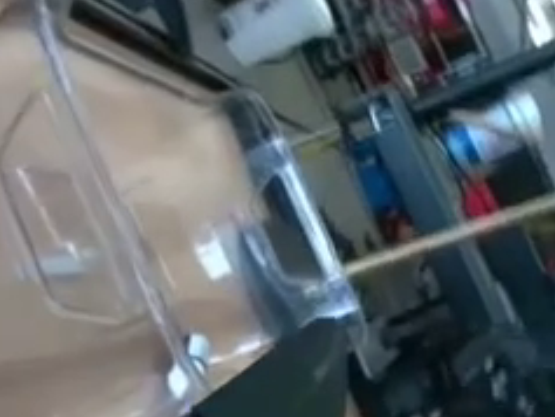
A straight line from the surface at (359, 29) to the surface at (258, 408) would be 455cm long.
In the comparison between the surface at (453, 1) and the surface at (8, 265), the closer to the camera is the surface at (8, 265).
Between the surface at (12, 193) and the surface at (258, 408), the nearer to the camera turns out to be the surface at (258, 408).
Of the surface at (359, 29) and the surface at (50, 169), the one with the larger depth is the surface at (359, 29).
The distance between the lens and the surface at (448, 127) is 149cm.
